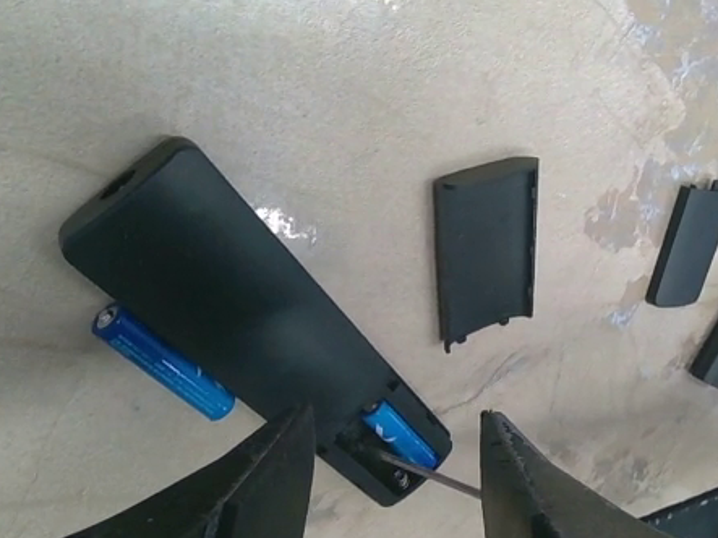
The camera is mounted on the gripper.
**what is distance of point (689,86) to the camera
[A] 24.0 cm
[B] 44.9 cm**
[A] 24.0 cm

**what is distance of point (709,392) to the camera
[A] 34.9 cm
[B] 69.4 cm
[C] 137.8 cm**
[A] 34.9 cm

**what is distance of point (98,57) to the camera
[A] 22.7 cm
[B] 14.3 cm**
[B] 14.3 cm

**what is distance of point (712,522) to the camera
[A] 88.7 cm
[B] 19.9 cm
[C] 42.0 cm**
[C] 42.0 cm

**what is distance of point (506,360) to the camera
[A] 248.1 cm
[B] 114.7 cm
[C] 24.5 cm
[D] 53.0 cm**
[C] 24.5 cm

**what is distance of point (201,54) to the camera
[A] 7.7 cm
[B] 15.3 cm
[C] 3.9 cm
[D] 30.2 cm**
[B] 15.3 cm

